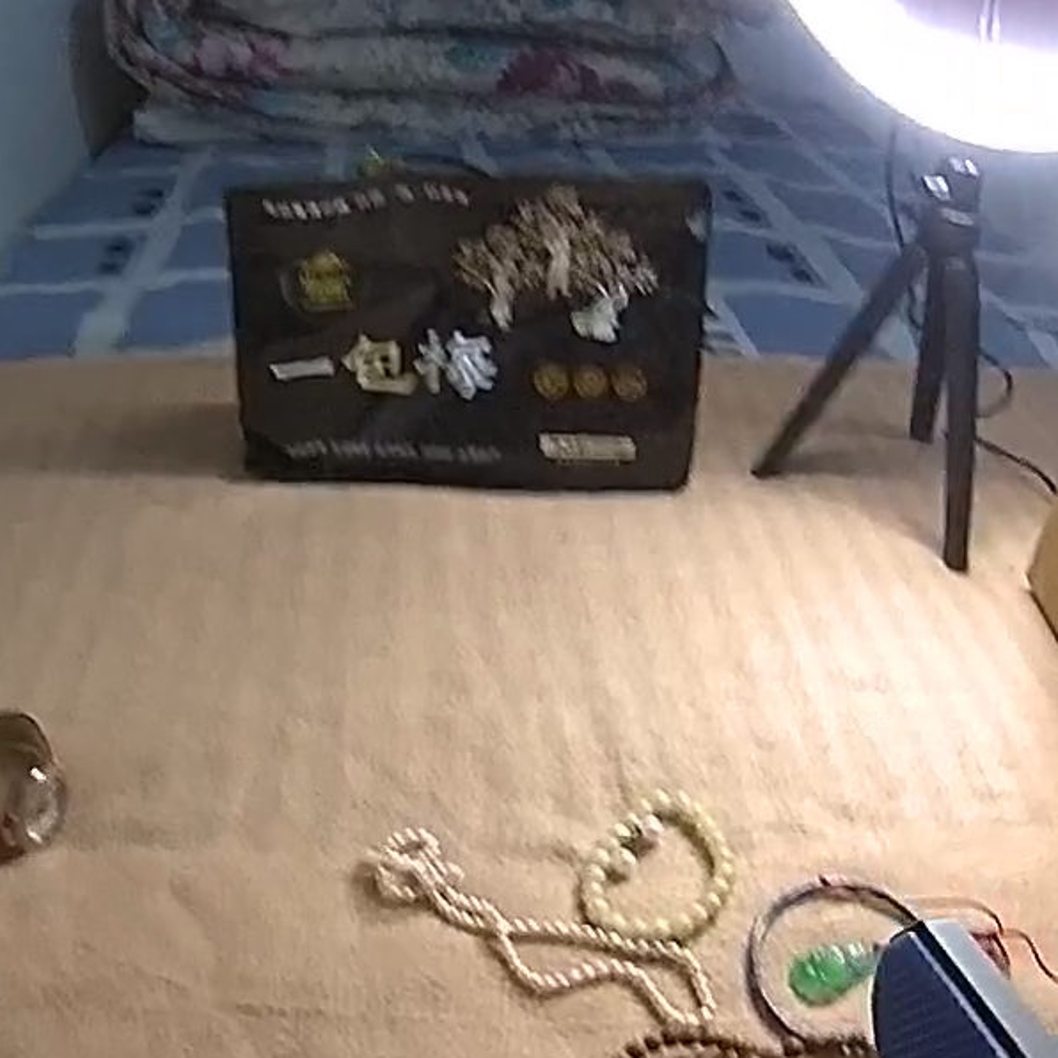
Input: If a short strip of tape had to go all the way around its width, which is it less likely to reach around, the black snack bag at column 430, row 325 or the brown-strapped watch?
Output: the black snack bag
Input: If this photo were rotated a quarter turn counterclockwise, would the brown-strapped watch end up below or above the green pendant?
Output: below
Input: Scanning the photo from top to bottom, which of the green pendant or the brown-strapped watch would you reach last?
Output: the green pendant
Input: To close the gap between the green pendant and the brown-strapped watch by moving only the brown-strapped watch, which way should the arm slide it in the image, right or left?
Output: right
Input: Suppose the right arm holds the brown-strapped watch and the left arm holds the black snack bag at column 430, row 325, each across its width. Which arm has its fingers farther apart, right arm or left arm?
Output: left arm
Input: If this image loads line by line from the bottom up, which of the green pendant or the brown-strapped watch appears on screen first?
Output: the green pendant
